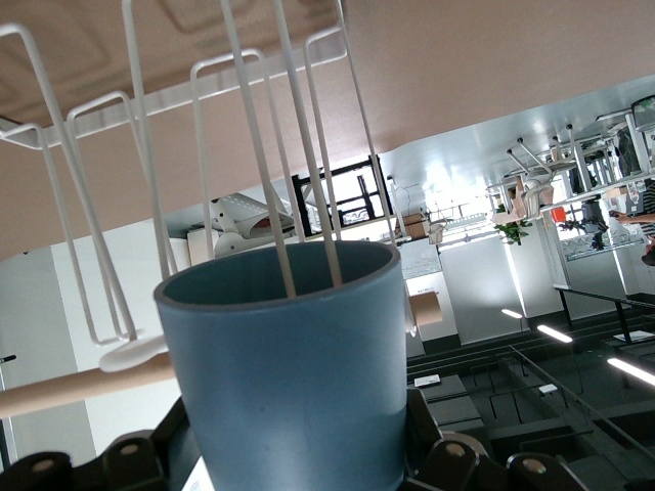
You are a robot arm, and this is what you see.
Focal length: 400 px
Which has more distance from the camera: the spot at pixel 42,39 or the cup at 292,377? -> The spot at pixel 42,39
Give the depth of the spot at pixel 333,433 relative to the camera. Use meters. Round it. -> 0.10 meters
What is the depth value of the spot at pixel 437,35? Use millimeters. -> 280 millimeters
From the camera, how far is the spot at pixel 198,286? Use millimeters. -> 139 millimeters
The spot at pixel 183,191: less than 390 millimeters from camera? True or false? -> False
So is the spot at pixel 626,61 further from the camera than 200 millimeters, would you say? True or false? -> True
